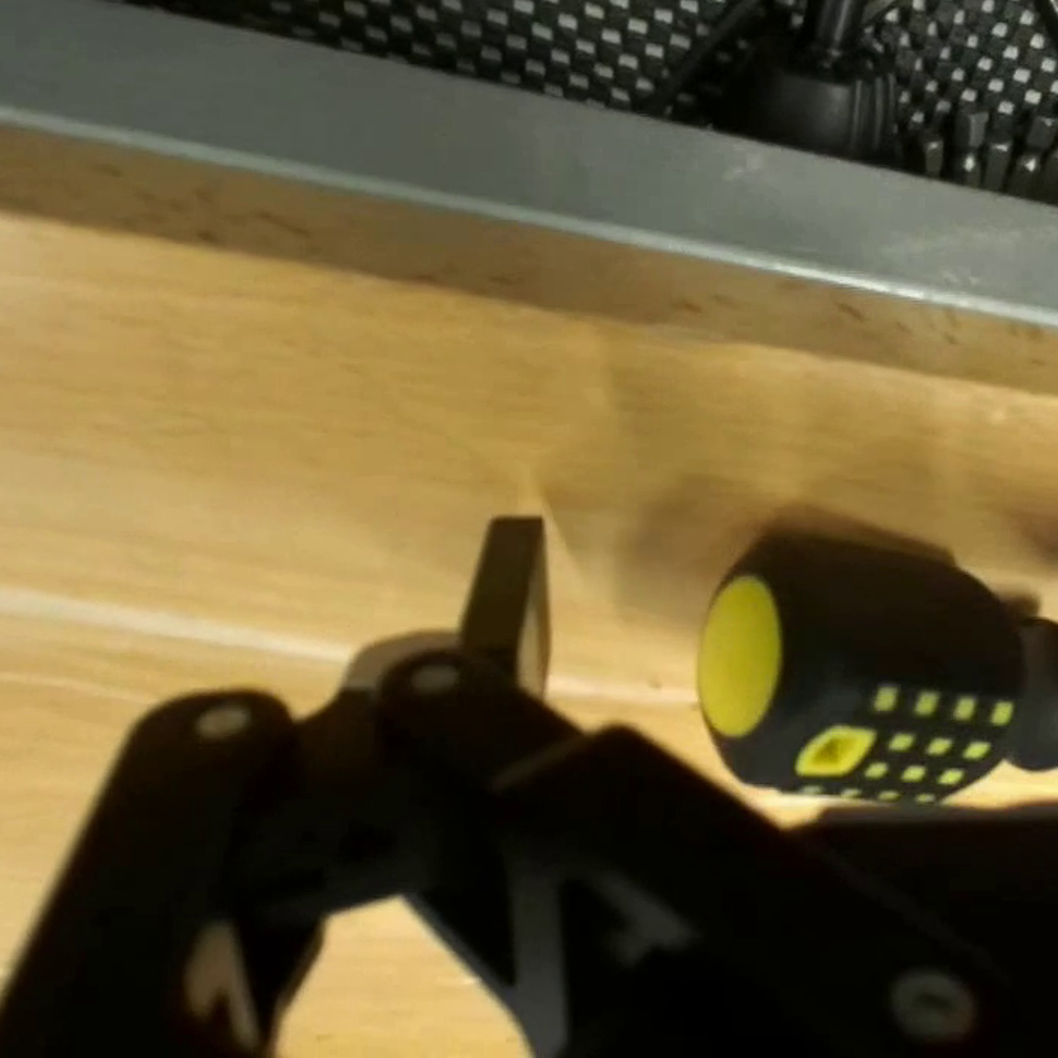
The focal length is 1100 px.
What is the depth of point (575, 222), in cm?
15.1
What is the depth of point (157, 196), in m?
0.130
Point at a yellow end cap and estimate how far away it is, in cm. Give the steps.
Location: (741, 644)
Opposite edges: (740, 576), (740, 737)
Size in the image = 737 - 576 = 161 px
Real size ≈ 2.2 cm
Distance from the camera = focal length × real size / size in the image = 1100 × 2.2 / 161 = 15.0 cm
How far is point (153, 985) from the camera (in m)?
0.074
